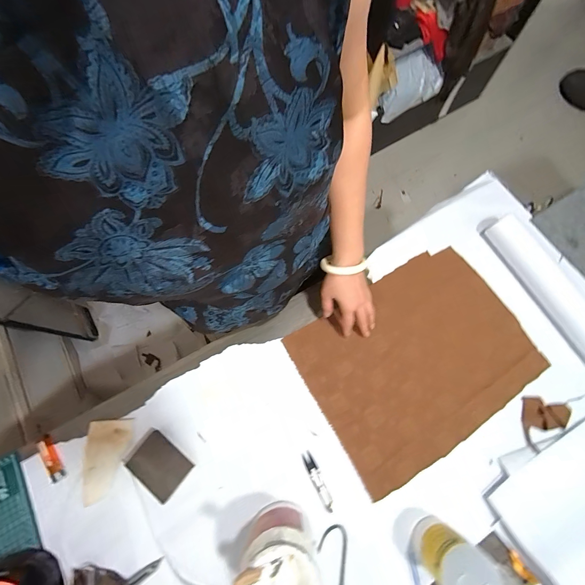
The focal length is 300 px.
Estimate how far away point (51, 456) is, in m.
0.55
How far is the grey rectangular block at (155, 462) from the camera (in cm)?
54.8
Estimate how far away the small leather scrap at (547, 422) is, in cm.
58.5
